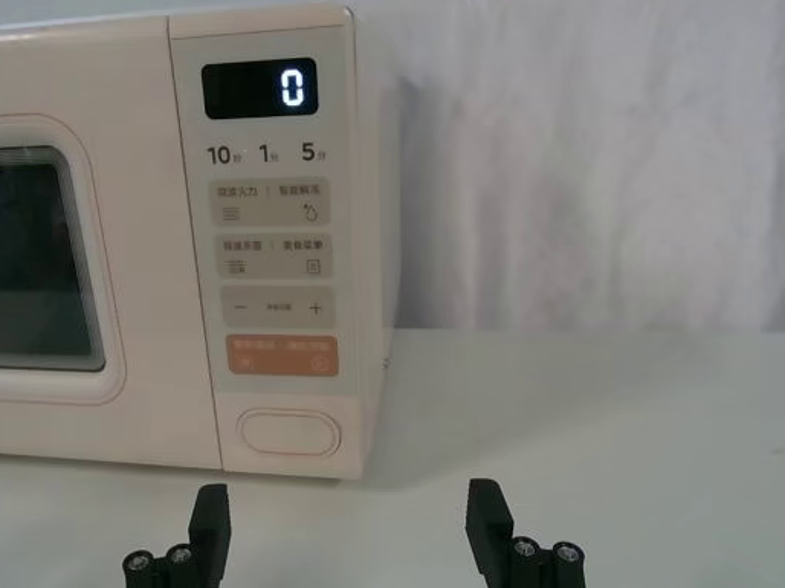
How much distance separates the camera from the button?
The camera is 32.4 cm from the button.

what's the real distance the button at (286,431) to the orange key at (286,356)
It's about 4.5 cm.

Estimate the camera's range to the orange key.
30.8 cm or so.

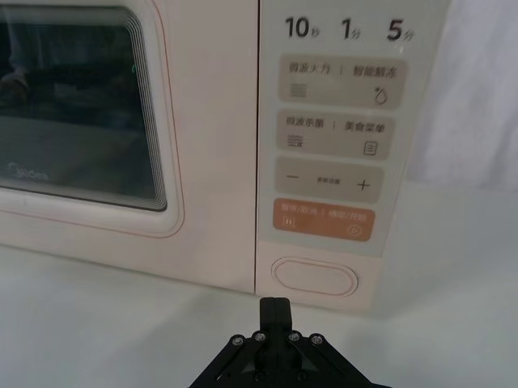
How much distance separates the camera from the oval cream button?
The camera is 21.3 cm from the oval cream button.

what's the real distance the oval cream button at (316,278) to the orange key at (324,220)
It's about 4.7 cm.

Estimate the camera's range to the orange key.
18.9 cm or so.

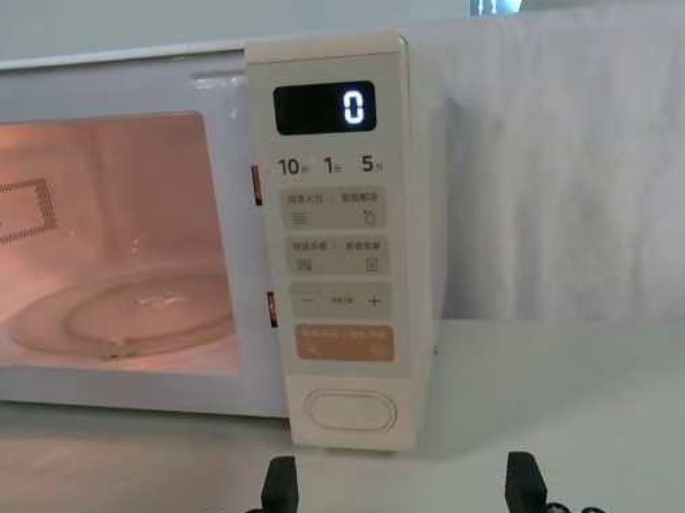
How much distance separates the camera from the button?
The camera is 32.4 cm from the button.

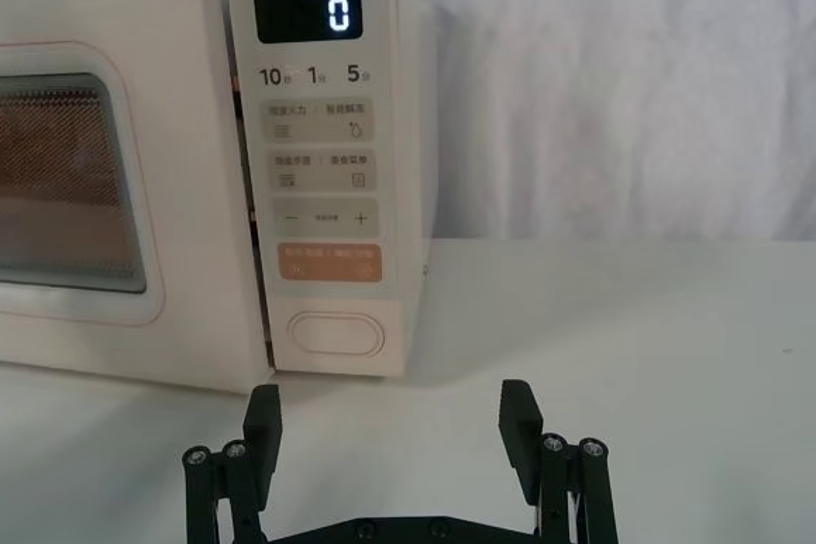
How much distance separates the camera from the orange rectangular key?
The camera is 30.8 cm from the orange rectangular key.

